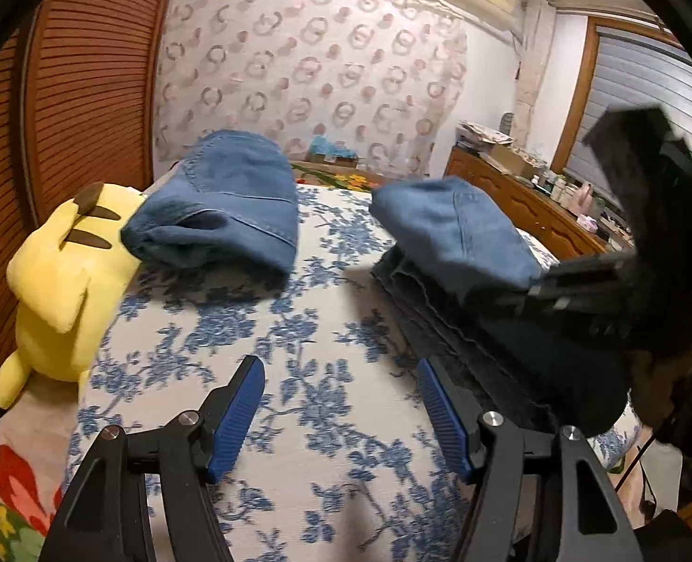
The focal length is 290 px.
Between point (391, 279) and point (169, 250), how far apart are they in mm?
182

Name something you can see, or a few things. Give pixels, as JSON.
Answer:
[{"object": "yellow plush toy", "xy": [62, 285]}]

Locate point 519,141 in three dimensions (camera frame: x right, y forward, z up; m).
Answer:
(1.310, 1.739, 1.063)

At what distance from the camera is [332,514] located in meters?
0.109

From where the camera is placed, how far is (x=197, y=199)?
0.202 metres

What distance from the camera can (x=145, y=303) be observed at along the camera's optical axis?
0.596 feet

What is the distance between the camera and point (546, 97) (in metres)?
1.469

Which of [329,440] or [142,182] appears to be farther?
[142,182]

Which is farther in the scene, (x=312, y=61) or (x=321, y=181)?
(x=312, y=61)

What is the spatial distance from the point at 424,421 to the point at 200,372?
0.142 metres

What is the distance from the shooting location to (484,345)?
0.642 feet

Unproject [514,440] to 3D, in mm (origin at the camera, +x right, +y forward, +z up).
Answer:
(50, 65, -46)

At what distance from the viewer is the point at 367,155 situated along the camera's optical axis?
2.025 m

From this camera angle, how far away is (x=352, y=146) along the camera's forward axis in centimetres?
196.7

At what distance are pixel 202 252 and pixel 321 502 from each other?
6.86 inches

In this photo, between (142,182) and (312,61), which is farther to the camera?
(312,61)

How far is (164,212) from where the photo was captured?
0.600 feet

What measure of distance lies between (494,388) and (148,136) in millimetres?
1283
